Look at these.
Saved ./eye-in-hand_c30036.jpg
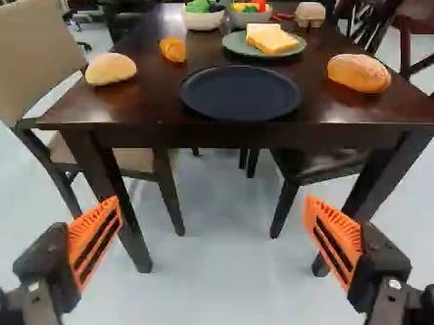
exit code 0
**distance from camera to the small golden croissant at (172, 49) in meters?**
0.621 m

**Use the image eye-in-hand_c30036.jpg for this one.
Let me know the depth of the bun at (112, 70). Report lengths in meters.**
0.503 m

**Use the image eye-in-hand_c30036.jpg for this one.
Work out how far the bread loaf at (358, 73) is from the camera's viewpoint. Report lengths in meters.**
0.490 m

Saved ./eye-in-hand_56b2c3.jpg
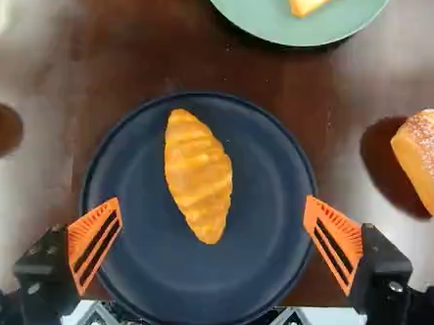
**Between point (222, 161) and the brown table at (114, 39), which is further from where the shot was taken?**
The brown table at (114, 39)

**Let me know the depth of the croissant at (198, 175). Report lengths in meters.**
0.227 m

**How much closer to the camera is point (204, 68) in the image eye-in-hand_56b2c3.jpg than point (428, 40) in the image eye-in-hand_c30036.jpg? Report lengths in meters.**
2.717 m

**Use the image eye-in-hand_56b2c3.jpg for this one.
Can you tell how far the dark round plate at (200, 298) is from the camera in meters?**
0.264 m

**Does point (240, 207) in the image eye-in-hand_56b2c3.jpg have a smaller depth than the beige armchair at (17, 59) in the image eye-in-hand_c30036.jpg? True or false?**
True

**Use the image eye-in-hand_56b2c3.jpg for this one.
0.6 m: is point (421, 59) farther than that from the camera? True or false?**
False

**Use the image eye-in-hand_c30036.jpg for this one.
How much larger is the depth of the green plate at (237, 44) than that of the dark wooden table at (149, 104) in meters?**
0.263 m

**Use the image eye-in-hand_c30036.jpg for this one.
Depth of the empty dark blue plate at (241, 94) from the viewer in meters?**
0.491 m

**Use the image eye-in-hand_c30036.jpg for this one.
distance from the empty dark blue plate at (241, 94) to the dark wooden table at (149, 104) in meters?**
0.191 m

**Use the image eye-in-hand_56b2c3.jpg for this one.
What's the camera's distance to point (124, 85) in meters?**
0.272 m

